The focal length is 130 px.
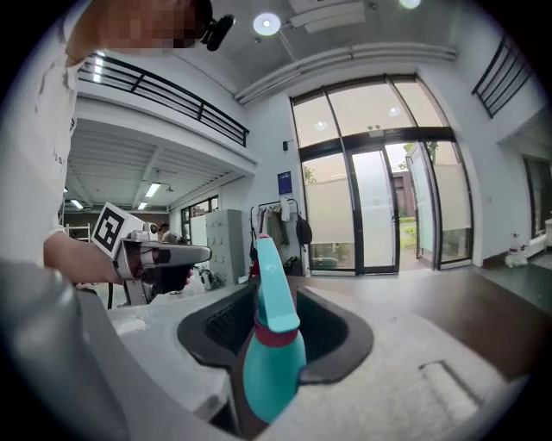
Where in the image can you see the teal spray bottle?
(268, 370)

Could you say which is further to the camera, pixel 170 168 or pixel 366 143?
pixel 170 168

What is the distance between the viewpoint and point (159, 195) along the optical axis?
11.713 feet

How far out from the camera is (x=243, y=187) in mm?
3000

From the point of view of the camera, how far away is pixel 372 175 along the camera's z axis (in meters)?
1.992

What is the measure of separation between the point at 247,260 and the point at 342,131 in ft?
11.557

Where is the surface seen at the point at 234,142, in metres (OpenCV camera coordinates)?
(-0.821, -1.499, 2.174)

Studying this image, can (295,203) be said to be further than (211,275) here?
No

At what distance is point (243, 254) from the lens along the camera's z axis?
3.011m

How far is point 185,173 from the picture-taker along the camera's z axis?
268.7cm

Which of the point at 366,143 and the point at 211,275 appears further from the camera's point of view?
the point at 211,275

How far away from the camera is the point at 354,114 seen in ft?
6.622

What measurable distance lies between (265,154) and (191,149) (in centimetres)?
155.8

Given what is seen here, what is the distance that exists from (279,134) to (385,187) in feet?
7.673

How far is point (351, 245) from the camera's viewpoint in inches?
87.41

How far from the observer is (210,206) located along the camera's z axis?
13.228 feet

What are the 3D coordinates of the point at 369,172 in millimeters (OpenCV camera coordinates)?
(1670, -899, 2013)

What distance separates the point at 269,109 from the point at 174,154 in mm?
2414
